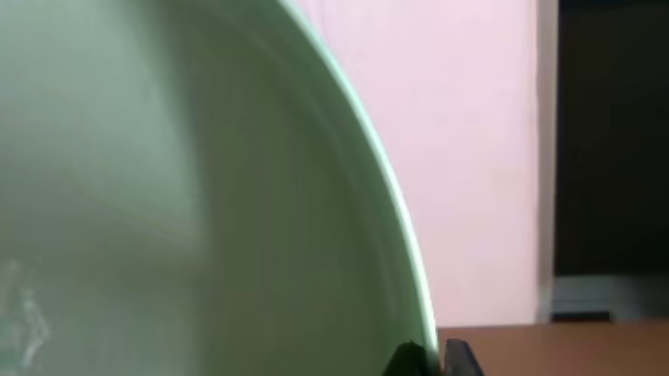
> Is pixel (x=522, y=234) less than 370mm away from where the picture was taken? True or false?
false
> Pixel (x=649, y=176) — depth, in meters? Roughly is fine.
about 0.78m
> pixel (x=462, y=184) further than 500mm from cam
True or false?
true
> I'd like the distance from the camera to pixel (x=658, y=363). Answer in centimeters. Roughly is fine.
about 84cm
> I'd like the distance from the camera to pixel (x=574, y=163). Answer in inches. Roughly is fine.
about 30in
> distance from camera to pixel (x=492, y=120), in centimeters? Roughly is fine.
about 65cm
